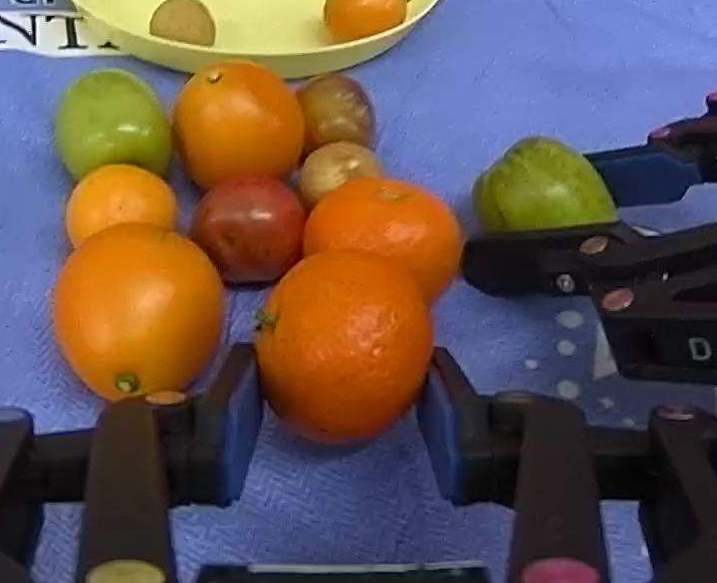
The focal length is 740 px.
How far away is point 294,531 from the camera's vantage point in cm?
16.5

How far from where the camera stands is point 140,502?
7.6 centimetres

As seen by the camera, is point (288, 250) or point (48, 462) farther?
point (288, 250)

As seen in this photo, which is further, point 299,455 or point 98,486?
point 299,455

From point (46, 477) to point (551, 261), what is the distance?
0.135 meters

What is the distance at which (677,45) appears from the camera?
360mm

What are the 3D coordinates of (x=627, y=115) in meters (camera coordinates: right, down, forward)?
(0.120, -0.075, 0.307)

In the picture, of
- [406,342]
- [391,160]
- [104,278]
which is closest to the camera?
[406,342]

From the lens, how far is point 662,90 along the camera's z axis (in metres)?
0.326

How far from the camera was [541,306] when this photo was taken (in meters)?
0.219

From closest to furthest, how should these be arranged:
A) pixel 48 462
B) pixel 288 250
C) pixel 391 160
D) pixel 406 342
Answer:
pixel 48 462 → pixel 406 342 → pixel 288 250 → pixel 391 160

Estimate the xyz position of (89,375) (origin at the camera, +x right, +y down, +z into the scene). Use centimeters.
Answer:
(-6.2, 2.1, 16.4)

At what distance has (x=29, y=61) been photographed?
0.269 m

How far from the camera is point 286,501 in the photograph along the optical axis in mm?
169

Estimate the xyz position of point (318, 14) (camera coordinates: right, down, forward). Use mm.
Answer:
(-18, -127, 325)

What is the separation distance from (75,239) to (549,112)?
20.2 cm

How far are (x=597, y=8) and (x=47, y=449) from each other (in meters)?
0.374

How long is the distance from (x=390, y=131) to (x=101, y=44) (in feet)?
0.422

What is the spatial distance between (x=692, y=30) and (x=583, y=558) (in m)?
0.393

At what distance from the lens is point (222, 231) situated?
0.663 ft

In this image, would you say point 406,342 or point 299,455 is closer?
point 406,342

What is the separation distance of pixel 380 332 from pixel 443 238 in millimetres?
66

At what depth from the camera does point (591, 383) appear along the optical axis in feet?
0.659
